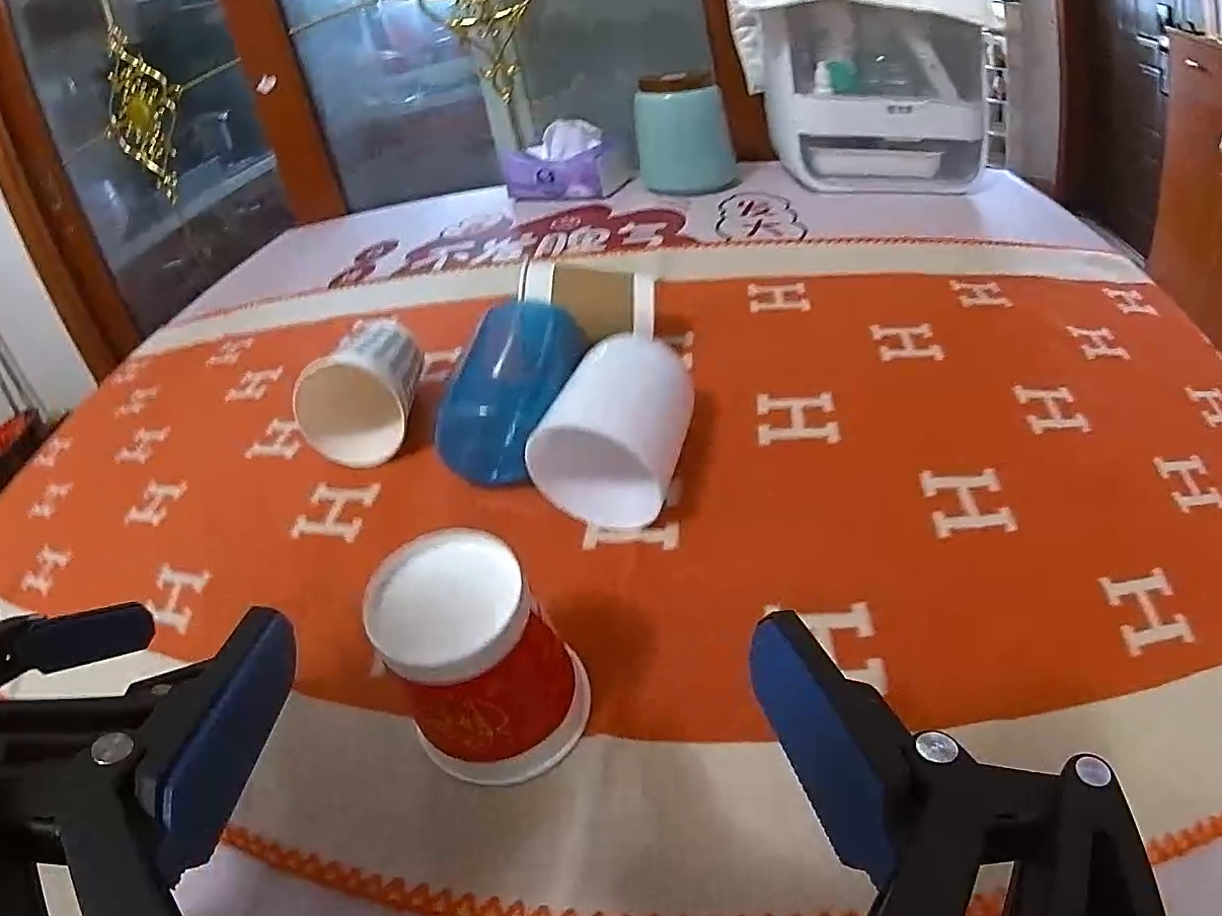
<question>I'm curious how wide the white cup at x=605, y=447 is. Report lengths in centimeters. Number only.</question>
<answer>6</answer>
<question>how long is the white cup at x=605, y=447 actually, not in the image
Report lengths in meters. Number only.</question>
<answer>0.10</answer>
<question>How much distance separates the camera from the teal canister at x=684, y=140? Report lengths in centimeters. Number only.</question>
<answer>62</answer>
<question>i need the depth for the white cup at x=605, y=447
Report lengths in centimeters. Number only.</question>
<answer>27</answer>
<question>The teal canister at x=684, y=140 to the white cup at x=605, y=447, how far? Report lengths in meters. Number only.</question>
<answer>0.51</answer>
